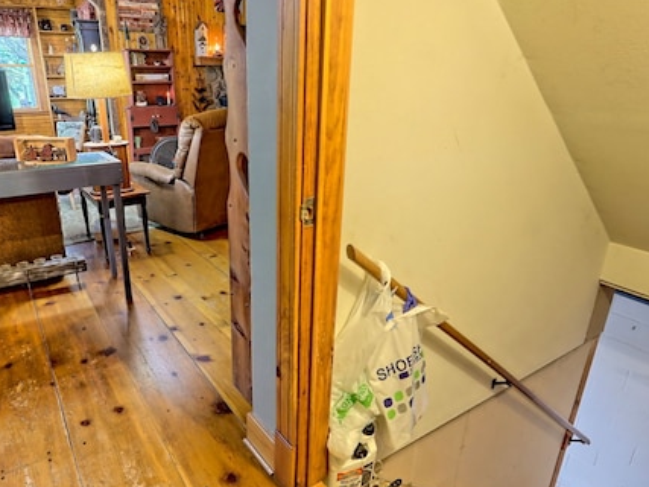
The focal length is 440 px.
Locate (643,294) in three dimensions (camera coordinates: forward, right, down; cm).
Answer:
(252, 161, 26)

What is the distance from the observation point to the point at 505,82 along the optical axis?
1.54 m

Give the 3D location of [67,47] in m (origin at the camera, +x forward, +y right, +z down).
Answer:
(6.84, -4.31, -3.28)

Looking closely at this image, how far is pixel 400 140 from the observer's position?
1.33 metres

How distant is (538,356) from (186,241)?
2.50 metres

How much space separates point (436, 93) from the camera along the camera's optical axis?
4.42ft

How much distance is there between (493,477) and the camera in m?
2.76

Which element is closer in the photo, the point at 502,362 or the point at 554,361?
the point at 502,362

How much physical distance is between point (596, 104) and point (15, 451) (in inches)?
89.3

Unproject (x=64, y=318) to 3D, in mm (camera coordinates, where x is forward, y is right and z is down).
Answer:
(2174, -1384, 400)

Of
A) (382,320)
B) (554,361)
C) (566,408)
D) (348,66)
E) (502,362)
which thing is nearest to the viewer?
(348,66)

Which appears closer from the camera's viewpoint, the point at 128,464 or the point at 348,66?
the point at 348,66

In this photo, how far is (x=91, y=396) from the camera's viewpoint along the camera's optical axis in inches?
65.0

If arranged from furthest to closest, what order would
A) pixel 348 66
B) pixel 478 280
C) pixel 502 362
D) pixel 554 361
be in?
pixel 554 361
pixel 502 362
pixel 478 280
pixel 348 66

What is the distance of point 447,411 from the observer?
209 centimetres

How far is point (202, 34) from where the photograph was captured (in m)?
5.70

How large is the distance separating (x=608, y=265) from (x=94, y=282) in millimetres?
2936

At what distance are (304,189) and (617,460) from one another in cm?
449

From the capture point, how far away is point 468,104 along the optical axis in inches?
57.3

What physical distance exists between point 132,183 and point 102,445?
2410 millimetres

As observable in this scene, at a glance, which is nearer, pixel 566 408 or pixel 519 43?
pixel 519 43

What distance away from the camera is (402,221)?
4.76 feet

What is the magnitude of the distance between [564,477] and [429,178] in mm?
4419
